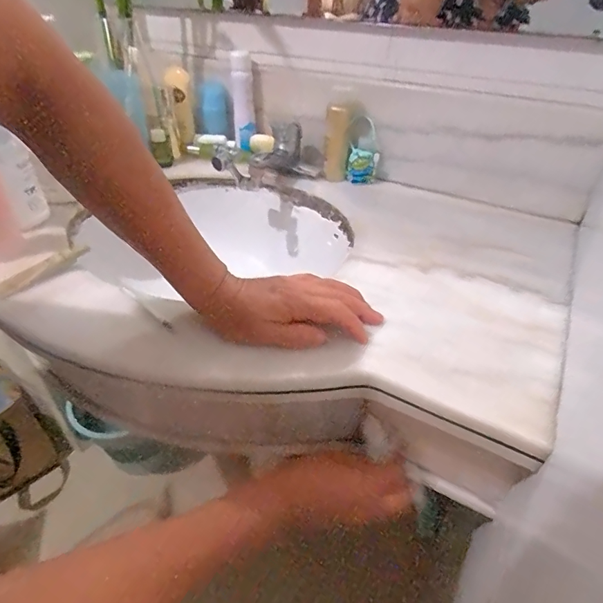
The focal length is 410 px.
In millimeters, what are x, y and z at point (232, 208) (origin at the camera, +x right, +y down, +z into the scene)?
(-128, -173, 766)

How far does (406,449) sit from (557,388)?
0.161 metres

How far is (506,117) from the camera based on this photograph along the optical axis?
58.0 centimetres

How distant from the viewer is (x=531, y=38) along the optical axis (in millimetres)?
522

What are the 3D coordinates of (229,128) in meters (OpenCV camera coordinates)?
(-0.136, -0.326, 0.777)

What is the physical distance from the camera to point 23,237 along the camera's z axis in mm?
517

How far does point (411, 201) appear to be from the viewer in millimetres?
650

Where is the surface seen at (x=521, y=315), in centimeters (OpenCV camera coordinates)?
(22.8, 1.5, 42.8)

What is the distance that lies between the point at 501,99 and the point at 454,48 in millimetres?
94

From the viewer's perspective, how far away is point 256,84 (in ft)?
2.441

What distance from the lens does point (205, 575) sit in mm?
475

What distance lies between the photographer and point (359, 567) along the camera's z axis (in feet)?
1.446

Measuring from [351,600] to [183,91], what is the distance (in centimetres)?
81.8

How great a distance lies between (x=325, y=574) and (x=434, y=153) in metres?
0.594

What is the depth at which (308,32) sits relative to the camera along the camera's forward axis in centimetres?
66.5

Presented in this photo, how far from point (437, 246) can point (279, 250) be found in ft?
0.972

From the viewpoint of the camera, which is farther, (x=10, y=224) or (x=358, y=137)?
(x=358, y=137)

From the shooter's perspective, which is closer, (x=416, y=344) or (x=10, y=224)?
(x=416, y=344)

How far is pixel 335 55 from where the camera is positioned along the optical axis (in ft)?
2.158

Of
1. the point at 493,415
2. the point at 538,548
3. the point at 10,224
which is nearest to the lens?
the point at 493,415

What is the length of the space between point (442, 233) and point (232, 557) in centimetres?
48.7

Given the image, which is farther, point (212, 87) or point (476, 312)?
point (212, 87)

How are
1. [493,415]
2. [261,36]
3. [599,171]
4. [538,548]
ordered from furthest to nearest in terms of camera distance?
[261,36]
[599,171]
[538,548]
[493,415]
